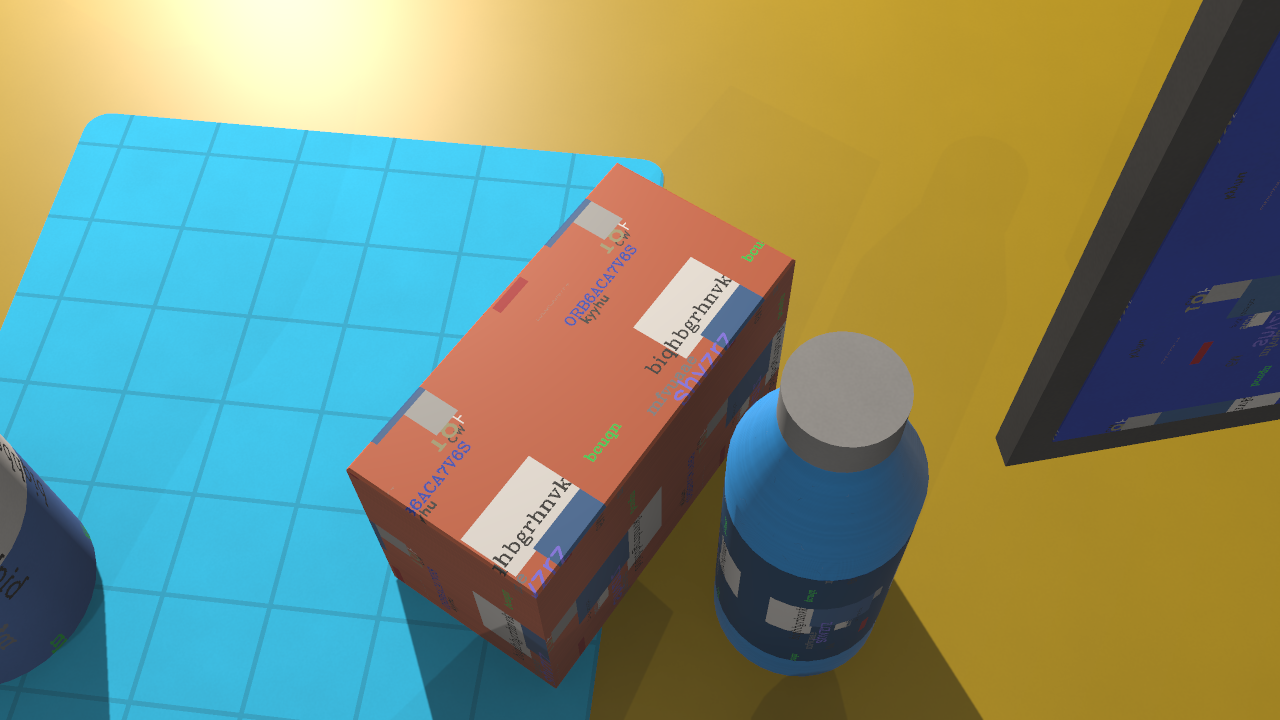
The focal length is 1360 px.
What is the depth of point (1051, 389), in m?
0.298
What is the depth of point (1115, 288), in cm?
26.4
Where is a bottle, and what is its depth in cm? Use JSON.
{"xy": [818, 505], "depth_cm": 32.0}
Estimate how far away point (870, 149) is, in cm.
51.2
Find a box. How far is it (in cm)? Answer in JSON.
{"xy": [577, 420], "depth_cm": 36.6}
